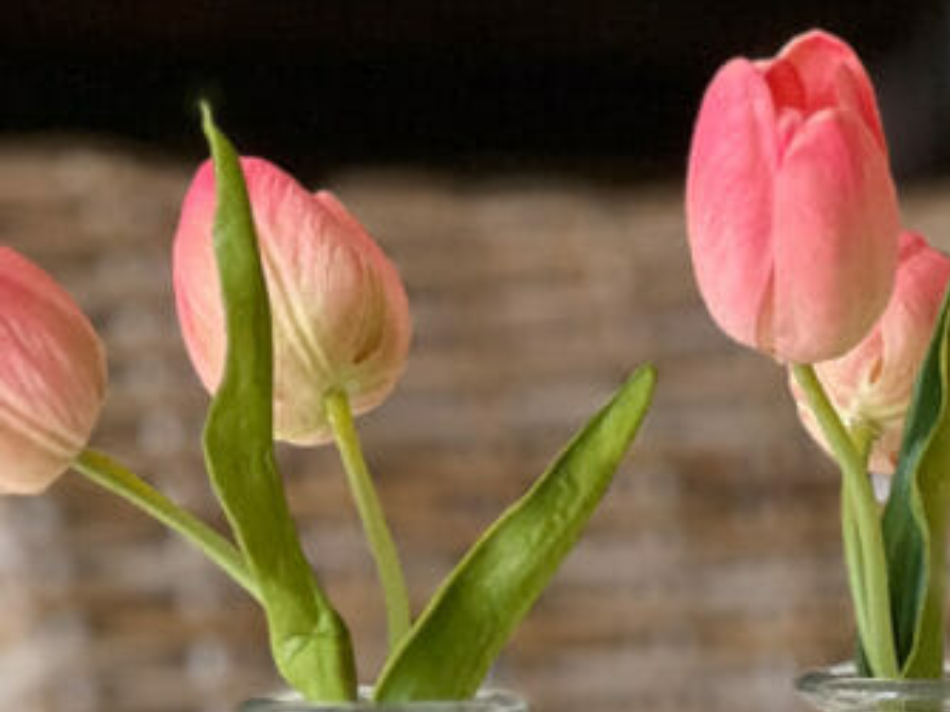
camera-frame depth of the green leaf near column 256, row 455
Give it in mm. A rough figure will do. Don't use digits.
Seven hundred seventy-seven millimetres
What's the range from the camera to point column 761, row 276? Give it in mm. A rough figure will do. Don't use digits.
Seven hundred eighty-five millimetres
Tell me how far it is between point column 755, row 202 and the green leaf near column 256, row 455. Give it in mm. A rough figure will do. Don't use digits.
Seventy-nine millimetres
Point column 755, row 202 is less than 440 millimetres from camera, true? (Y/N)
N
